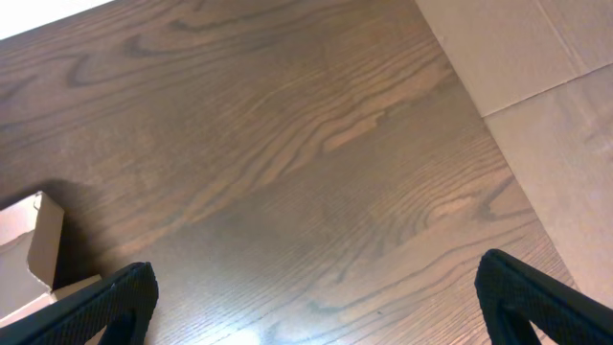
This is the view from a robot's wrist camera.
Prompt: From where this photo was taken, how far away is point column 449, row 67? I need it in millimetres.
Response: 538

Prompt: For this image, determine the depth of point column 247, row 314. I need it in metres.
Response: 0.435

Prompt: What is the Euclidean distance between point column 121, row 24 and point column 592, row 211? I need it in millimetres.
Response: 843

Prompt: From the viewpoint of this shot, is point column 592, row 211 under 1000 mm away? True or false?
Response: true

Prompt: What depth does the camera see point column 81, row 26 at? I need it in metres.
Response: 0.454

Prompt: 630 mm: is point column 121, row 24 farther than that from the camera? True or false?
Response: false

